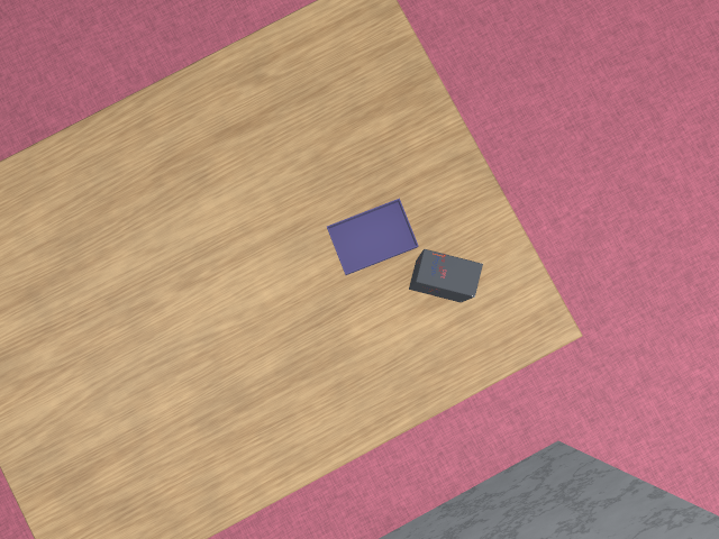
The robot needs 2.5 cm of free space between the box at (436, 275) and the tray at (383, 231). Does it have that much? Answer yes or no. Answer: no
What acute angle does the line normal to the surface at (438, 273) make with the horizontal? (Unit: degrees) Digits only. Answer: 90
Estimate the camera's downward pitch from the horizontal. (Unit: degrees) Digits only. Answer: 85
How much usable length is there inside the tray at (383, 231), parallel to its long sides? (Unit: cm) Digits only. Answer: 10.4
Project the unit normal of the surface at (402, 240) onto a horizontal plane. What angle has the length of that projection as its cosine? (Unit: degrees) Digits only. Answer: 90
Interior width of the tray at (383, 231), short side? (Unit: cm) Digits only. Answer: 6.8
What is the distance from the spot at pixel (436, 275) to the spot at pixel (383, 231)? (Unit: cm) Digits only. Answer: 16.4
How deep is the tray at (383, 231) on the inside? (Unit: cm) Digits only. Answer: 1.8
